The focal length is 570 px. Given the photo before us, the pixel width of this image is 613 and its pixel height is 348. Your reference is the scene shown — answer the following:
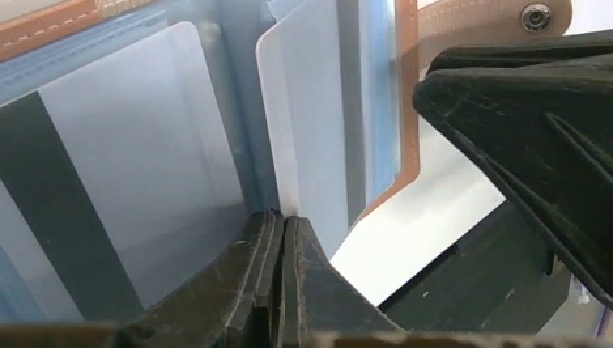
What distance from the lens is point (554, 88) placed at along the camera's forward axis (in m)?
0.145

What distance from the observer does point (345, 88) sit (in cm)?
16.5

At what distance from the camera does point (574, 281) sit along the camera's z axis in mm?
414

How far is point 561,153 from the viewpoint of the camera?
0.499ft

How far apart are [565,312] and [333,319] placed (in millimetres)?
396

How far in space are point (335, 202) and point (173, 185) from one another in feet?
0.204

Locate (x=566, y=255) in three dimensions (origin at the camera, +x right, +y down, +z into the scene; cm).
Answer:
(7.2, 2.3, 15.7)

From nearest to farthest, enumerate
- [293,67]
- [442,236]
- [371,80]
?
[293,67]
[371,80]
[442,236]

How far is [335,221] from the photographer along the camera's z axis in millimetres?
185

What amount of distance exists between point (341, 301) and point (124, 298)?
7.0 centimetres

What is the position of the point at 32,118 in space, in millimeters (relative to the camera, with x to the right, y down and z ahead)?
(-52, -11, 107)

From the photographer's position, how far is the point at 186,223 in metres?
0.143

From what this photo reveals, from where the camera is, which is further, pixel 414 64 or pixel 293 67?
pixel 414 64

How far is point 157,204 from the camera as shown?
134mm

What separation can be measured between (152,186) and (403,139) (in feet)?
0.333

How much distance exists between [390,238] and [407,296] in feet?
0.133

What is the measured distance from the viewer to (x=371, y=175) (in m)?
0.194

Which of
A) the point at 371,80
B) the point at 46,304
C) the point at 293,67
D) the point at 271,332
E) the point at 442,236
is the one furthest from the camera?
the point at 442,236

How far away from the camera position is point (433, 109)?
16.3 centimetres

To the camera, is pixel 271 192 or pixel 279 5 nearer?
pixel 279 5

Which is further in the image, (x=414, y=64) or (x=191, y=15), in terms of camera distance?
(x=414, y=64)

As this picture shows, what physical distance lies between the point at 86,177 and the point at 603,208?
0.427 feet

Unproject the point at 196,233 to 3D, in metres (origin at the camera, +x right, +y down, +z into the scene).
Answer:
(-0.028, 0.015, 0.147)
